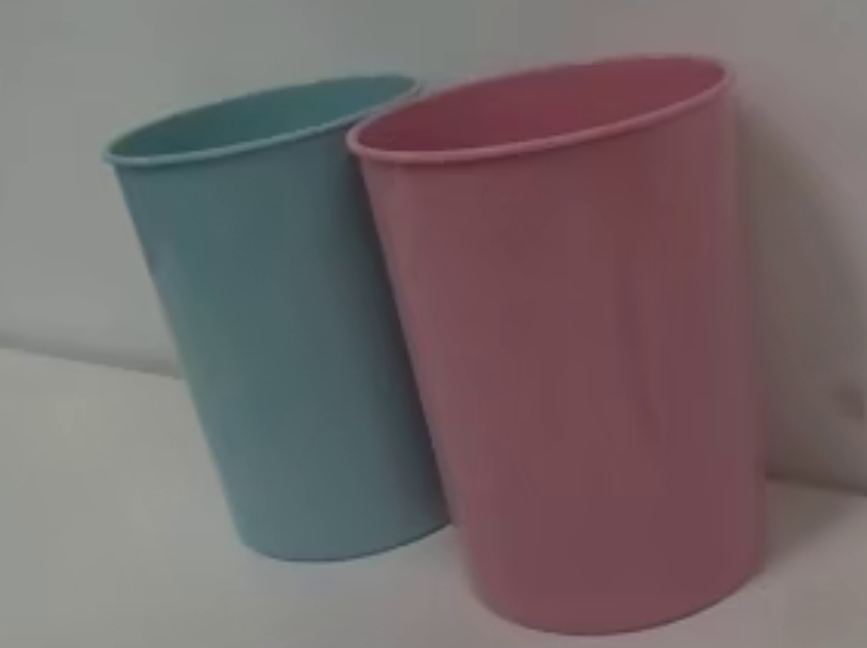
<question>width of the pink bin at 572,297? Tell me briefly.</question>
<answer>Around 143 mm, I'd say.</answer>
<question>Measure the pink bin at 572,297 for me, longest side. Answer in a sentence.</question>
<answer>My estimate is 266 mm.</answer>
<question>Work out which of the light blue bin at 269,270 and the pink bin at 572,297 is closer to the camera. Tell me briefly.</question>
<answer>The pink bin, by the look of it.</answer>
